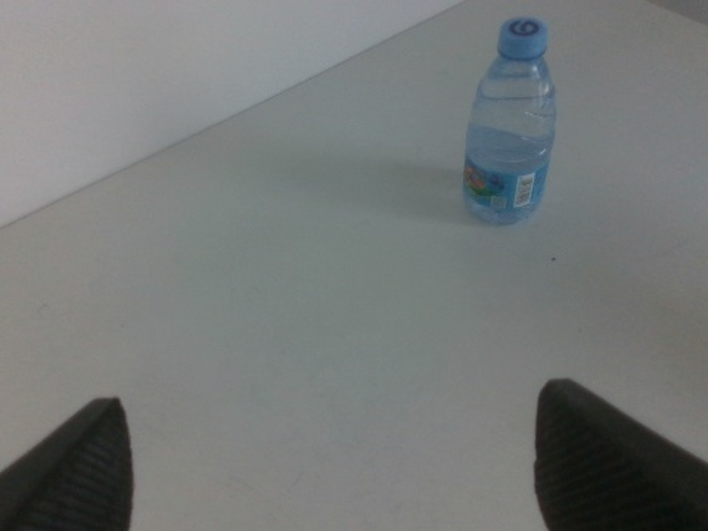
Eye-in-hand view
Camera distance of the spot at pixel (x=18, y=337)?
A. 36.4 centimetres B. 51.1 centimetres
B

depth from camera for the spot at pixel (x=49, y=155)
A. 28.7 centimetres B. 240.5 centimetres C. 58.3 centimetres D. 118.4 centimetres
C

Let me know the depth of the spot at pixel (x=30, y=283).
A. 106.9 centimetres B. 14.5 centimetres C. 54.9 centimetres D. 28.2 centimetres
C

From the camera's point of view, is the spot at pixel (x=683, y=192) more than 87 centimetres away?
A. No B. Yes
A

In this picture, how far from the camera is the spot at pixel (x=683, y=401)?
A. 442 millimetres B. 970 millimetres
A

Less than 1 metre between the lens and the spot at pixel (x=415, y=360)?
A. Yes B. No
A

